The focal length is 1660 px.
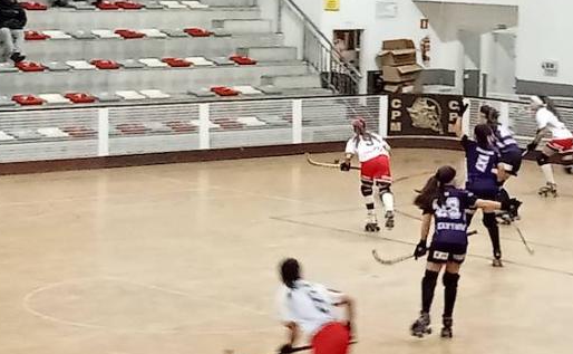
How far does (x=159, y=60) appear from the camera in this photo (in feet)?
108

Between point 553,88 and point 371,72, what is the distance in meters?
4.37

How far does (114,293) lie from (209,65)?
15.3m

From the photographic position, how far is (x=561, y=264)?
1997cm

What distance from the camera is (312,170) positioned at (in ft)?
94.4

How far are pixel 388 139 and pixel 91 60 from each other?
19.5 feet

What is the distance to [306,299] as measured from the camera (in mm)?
11784

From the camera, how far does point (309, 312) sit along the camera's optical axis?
11.8 metres

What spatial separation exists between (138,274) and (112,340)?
131 inches

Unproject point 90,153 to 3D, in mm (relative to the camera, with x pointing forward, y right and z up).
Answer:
(28588, -3309, 407)

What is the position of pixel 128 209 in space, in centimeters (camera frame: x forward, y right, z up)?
(2431, -227, -46)

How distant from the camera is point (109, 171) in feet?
93.3

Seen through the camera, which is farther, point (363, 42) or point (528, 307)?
point (363, 42)

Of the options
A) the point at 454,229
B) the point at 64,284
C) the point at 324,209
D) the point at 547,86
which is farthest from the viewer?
the point at 547,86

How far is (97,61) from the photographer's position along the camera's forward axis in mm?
32024

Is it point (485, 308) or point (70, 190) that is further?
point (70, 190)

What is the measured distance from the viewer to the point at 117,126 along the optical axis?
28.7 metres

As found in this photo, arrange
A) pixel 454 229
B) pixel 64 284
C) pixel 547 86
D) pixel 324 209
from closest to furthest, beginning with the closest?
pixel 454 229 → pixel 64 284 → pixel 324 209 → pixel 547 86

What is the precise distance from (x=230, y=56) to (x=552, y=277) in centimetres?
1569

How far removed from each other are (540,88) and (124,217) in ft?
35.0

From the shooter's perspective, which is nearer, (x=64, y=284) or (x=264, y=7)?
(x=64, y=284)

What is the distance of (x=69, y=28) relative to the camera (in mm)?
33280

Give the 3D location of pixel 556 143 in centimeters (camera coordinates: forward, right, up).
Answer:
(2567, 421, 51)
